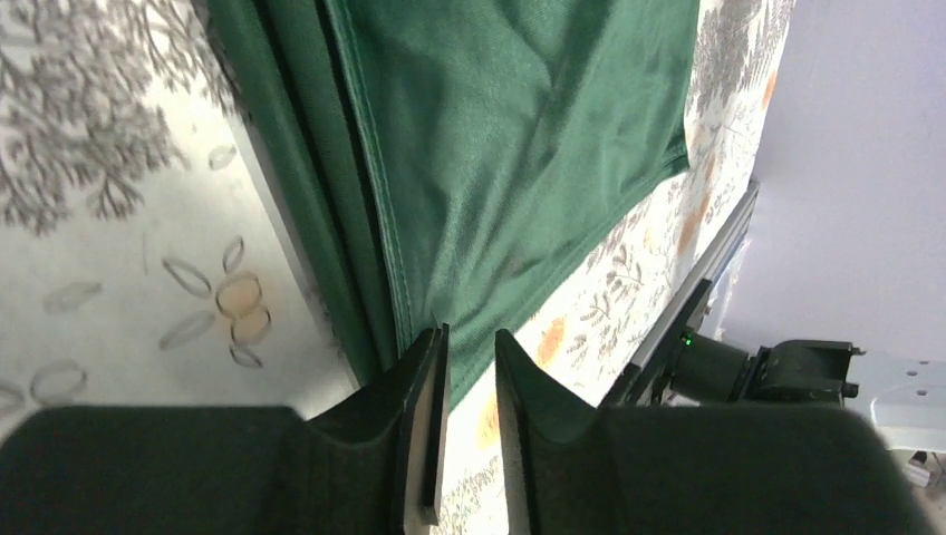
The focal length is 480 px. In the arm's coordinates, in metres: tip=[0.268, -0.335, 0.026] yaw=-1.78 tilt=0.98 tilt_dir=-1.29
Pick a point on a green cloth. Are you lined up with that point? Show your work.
Green cloth: at (507, 133)
Going straight down, the gripper lands at: (448, 324)
Error right in the image ≈ 0.029 m
Error up in the image ≈ 0.055 m
Image right, in the arm's axes = (cos(yaw), sin(yaw)) = (cos(-1.78), sin(-1.78)) = (-0.208, -0.978)
Image up, in the arm's axes = (-sin(yaw), cos(yaw)) = (0.978, -0.208)
Move = error right × image right + error up × image up = 0.029 × (-0.208, -0.978) + 0.055 × (0.978, -0.208) = (0.048, -0.040) m
New position = tip + move = (0.268, -0.335) + (0.048, -0.040) = (0.316, -0.375) m
Length of the move = √(0.048² + (-0.040)²) = 0.062 m
Lined up (within 0.02 m)? 0.062 ≥ 0.02, so no
